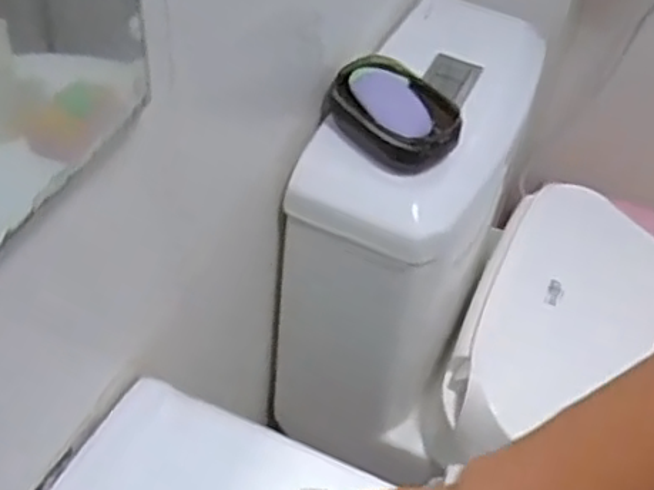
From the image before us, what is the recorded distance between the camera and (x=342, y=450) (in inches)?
38.46

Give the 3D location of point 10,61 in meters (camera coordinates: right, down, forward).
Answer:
(-0.428, -0.248, 1.111)

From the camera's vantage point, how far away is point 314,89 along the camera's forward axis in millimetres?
760

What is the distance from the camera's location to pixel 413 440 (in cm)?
90.3

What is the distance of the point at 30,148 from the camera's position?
109.8 cm

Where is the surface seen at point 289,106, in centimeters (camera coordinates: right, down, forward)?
(-3.3, -12.4, 74.0)

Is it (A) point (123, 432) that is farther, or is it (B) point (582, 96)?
(B) point (582, 96)

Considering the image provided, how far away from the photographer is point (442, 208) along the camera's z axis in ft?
2.30

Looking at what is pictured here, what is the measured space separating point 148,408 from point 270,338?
234 millimetres

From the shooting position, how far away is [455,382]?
835mm

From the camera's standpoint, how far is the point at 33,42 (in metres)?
1.75

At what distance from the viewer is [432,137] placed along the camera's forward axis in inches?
26.75

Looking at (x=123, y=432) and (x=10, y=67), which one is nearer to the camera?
(x=123, y=432)

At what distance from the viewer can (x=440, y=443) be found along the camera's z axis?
0.87m

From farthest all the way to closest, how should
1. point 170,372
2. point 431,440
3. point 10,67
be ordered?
point 10,67, point 431,440, point 170,372

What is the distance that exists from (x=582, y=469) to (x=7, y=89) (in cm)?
95.5

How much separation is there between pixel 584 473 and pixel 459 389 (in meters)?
0.46

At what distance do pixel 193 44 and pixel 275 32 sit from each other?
0.10 meters

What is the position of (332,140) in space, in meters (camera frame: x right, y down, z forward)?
(0.005, -0.090, 0.708)

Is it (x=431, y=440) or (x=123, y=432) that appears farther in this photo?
(x=431, y=440)

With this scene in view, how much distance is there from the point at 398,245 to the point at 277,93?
17.3cm

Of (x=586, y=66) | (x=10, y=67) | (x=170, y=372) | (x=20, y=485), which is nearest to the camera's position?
(x=20, y=485)

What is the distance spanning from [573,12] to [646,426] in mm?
941
